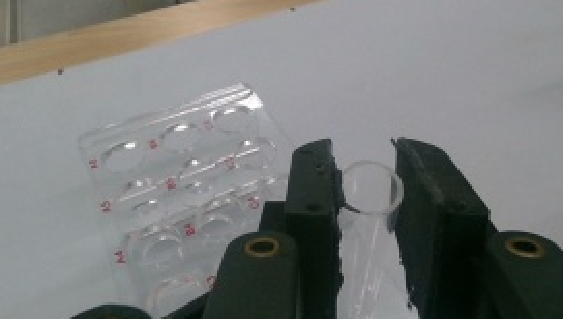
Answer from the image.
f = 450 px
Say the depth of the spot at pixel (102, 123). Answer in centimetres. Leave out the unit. 31.6
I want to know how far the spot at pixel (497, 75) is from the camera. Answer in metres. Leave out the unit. 0.326
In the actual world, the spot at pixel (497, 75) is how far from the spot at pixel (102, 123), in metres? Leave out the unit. 0.286
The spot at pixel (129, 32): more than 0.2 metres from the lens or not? Yes.
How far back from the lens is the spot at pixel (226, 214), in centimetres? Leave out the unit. 16.7
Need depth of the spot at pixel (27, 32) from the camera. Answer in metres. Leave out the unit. 1.813
